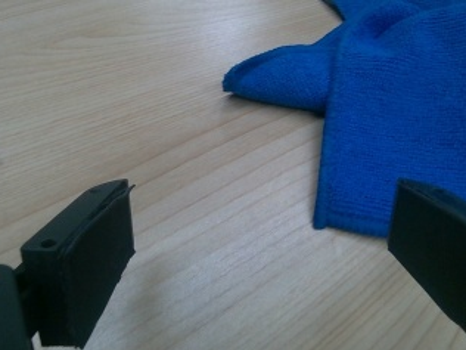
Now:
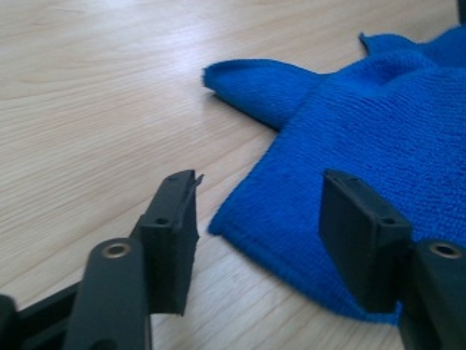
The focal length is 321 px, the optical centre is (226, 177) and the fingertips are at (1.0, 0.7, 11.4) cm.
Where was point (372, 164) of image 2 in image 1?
[417, 114]
